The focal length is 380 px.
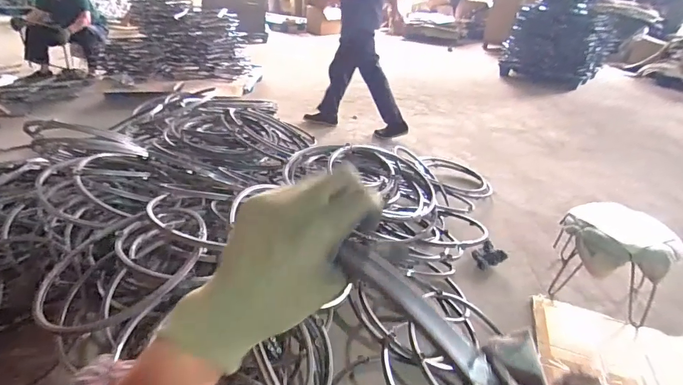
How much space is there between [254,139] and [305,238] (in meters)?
1.471

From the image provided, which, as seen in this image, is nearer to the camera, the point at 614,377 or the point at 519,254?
the point at 614,377

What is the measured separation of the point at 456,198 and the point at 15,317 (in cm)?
182.4

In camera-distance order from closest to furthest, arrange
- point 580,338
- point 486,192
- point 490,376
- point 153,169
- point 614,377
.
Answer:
point 490,376 < point 614,377 < point 580,338 < point 153,169 < point 486,192

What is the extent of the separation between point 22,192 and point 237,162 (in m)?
0.741

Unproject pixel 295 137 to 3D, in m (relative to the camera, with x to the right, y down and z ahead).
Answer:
(-0.240, -0.290, 2.016)

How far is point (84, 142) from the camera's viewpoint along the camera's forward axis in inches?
61.66

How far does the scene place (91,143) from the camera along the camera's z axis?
1584 mm

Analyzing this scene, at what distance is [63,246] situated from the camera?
3.749ft

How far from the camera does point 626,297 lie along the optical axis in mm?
1407

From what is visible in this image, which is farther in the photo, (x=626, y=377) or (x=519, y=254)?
(x=519, y=254)

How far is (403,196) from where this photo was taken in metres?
1.737

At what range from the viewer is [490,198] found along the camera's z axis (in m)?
2.169

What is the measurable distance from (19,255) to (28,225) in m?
0.101

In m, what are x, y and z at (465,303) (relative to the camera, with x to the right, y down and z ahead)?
(0.427, 0.382, 1.304)

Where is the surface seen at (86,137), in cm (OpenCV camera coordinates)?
(-103.3, -22.4, 156.2)

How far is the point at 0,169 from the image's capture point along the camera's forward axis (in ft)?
5.252

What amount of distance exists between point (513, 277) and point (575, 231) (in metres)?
0.305

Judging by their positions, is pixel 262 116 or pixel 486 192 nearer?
pixel 262 116

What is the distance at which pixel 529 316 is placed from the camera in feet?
4.271

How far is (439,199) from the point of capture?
1.996 m

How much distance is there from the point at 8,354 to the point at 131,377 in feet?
4.175

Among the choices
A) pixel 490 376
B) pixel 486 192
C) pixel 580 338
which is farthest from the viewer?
pixel 486 192
